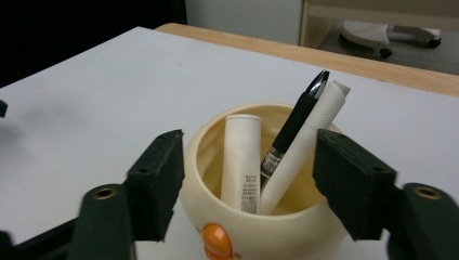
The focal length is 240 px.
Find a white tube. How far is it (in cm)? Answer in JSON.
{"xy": [241, 163], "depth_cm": 13.4}
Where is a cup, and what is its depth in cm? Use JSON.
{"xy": [258, 218], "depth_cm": 10.1}
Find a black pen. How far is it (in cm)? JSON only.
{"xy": [292, 127], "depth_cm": 14.0}
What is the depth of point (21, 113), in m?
0.361
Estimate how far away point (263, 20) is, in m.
1.437
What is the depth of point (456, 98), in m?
0.285
